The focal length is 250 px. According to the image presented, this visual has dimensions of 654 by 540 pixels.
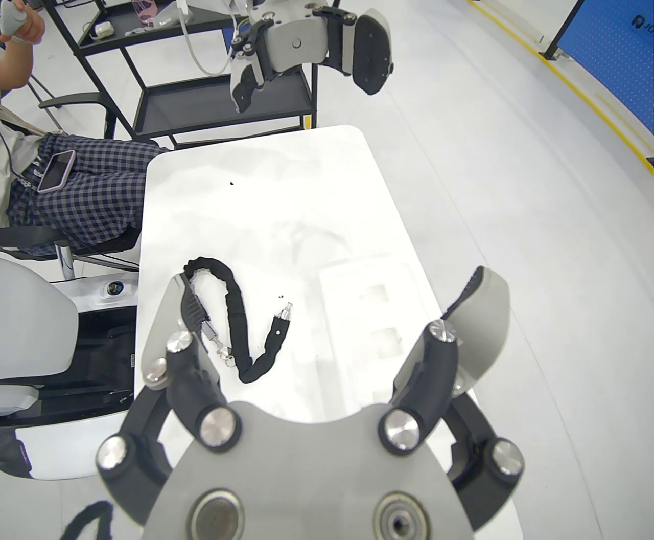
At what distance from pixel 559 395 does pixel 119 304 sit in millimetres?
1714

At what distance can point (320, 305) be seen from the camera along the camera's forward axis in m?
0.494

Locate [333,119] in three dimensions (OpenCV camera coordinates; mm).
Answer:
(96, -918, 1581)

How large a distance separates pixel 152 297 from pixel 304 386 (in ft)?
1.166

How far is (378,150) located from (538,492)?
1758 millimetres

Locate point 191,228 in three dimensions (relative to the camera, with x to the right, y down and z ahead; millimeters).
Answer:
(-295, -70, 558)

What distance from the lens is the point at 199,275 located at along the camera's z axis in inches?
20.23

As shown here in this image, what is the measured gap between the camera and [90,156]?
2.220ft

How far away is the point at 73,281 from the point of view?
0.763 m

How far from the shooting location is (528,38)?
221.7cm

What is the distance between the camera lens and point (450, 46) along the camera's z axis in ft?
6.768

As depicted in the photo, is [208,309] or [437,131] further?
[437,131]

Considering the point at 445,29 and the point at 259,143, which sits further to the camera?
the point at 445,29

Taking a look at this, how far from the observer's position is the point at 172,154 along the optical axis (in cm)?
65.4

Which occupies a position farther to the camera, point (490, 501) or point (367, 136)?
point (367, 136)

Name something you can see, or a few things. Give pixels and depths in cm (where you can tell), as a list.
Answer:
- ring (230, 362)
- bare metal pin (284, 310): 47.6 cm
- black shelf cart (204, 102): 107.1 cm

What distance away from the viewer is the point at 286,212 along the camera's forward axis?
0.579 m

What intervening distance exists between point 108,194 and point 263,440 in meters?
0.796
